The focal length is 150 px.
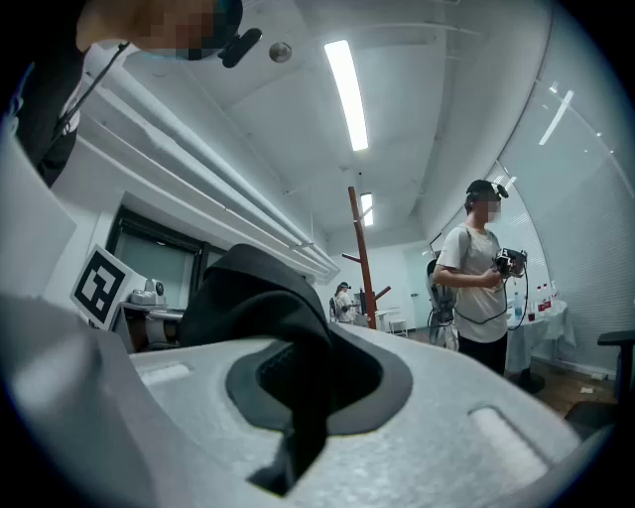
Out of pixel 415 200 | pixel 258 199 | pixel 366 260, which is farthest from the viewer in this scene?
pixel 415 200

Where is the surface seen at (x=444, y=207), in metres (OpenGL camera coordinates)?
(2.818, 0.977, -2.730)

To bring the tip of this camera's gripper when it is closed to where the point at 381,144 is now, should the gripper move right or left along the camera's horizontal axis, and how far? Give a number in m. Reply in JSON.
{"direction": "right", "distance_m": 1.081}

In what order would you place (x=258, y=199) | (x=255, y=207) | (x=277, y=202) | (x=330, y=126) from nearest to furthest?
(x=258, y=199) → (x=255, y=207) → (x=330, y=126) → (x=277, y=202)

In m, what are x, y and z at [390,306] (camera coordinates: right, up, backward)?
(2.006, -1.561, -3.890)

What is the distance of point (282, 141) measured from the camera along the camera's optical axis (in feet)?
6.533

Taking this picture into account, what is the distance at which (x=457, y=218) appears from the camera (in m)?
2.396

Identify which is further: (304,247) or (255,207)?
(304,247)

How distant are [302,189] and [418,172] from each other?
257.8 centimetres

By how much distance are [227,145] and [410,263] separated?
495.0 cm

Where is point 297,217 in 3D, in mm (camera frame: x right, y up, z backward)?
(-499, 739, -3236)

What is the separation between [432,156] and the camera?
7.634 feet

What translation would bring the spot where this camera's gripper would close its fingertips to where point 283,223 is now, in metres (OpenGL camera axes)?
(-0.416, 0.372, -1.586)

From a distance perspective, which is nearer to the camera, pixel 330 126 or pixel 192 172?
pixel 192 172

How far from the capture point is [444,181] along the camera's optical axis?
95.26 inches

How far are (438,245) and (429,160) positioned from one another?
2314 mm

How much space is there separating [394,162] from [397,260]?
9.116 ft

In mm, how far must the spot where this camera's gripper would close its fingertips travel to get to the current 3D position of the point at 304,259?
3102

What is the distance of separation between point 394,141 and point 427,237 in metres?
3.153

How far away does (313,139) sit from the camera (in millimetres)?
2020

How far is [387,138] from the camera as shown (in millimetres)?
2057

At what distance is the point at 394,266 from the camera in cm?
419.6

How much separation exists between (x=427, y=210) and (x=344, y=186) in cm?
253.2

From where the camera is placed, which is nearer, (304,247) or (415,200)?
(304,247)

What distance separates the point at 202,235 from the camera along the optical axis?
4.464 feet

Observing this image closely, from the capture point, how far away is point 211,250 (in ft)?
5.180

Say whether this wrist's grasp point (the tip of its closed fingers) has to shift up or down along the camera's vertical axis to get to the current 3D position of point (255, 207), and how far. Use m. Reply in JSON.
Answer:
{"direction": "up", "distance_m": 0.523}
